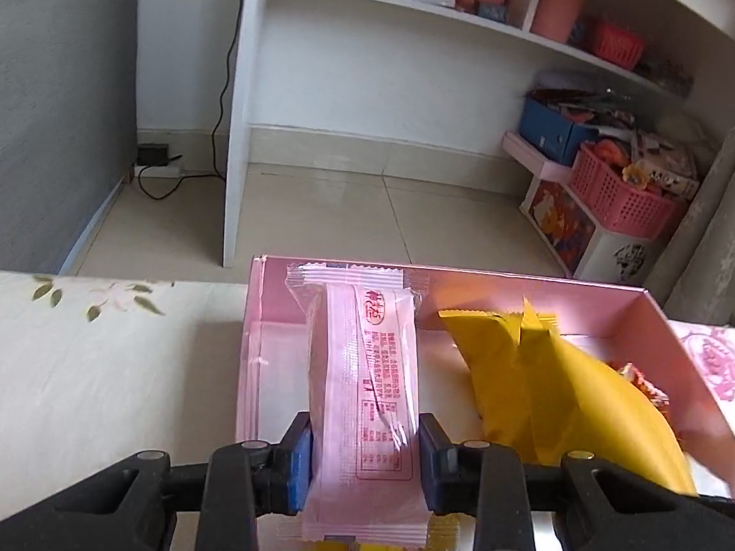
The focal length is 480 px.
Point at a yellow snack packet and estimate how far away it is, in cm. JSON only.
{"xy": [583, 405], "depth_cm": 13.7}
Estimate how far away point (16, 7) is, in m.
0.316
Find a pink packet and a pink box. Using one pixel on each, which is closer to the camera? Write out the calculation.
Pink packet: at (363, 354), depth ≈ 14.8 cm
Pink box: at (615, 322), depth ≈ 29.6 cm
Comparison: 14.8 < 29.6
Closer: pink packet
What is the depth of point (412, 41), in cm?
92.7
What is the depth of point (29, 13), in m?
0.346
